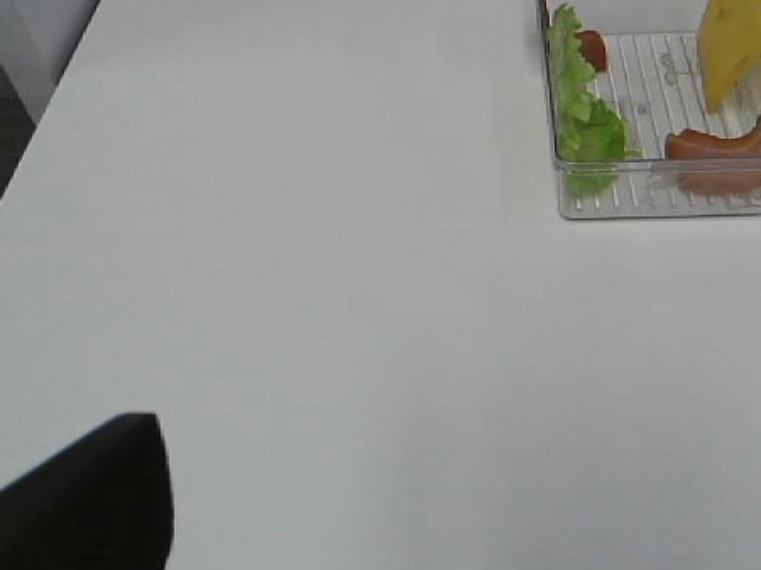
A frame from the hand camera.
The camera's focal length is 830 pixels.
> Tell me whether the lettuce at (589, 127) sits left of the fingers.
nope
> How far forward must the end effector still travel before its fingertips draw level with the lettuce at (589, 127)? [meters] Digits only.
0.368
